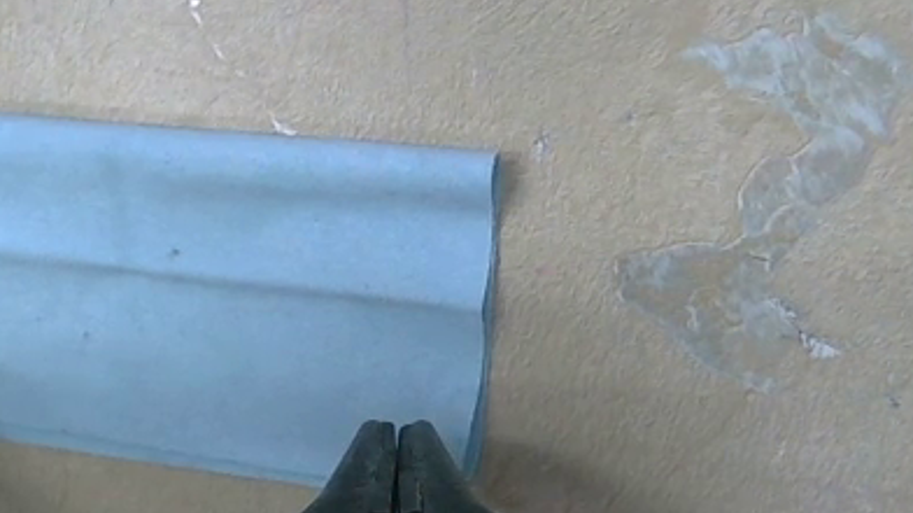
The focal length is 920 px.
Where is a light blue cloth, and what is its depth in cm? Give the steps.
Position in the image: (189, 297)
Edge pixels: (139, 457), (164, 129)
Span in the image = √((164 − 139)² + (457 − 129)²) = 329 px
Real span ≈ 6.7 cm
Distance = focal length × real span ÷ span in the image = 920 × 6.7 ÷ 329 = 18.7 cm
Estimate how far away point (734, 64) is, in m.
0.144
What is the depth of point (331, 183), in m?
0.164
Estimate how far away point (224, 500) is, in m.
0.187
